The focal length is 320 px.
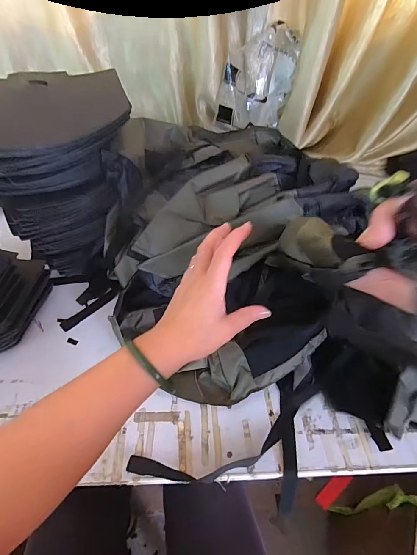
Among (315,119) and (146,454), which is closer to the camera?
(146,454)

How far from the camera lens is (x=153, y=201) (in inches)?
21.35

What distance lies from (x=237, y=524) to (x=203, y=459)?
12.5 cm

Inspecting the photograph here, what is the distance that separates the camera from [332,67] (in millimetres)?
775

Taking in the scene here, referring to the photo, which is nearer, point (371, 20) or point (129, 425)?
point (129, 425)

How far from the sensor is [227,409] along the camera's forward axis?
1.664ft

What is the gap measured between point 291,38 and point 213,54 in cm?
19.5

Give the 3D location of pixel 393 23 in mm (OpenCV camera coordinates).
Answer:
(435, -600, 755)

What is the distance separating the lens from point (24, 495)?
243mm

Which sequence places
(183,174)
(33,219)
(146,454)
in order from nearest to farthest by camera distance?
(146,454), (33,219), (183,174)

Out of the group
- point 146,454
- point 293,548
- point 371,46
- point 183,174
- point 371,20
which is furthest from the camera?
point 293,548

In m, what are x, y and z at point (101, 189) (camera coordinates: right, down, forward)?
(-0.187, -0.154, 0.559)

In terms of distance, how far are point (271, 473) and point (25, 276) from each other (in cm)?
49.7

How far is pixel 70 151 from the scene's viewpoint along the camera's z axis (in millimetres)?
499

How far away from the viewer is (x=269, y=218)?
1.712 ft

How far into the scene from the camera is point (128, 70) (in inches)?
32.13

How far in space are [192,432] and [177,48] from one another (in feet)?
2.82

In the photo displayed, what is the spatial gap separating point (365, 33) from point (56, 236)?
2.590 feet

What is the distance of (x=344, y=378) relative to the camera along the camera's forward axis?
52.8cm

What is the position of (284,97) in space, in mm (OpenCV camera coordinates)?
(194, -463, 825)

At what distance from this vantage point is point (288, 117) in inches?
33.37

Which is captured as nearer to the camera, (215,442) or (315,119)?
(215,442)

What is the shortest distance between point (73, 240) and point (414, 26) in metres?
0.88
